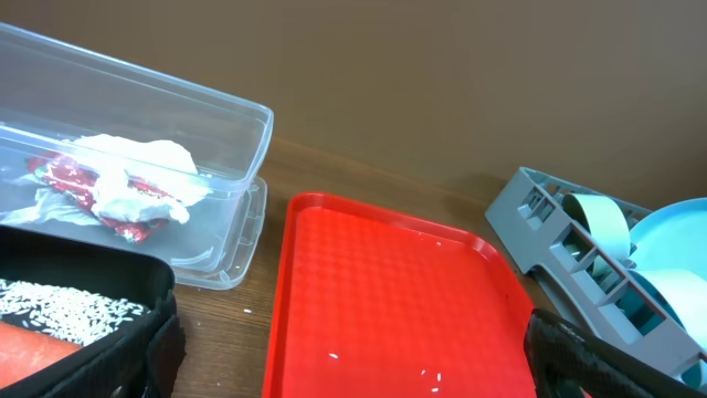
- i need the depth for pixel (167, 82)
a) 372 millimeters
b) 690 millimeters
c) 200 millimeters
- a
- i need the depth for pixel (611, 211)
a) 801 millimeters
b) 446 millimeters
- b
- i need the depth for pixel (656, 144)
a) 1179 millimeters
b) 651 millimeters
- b
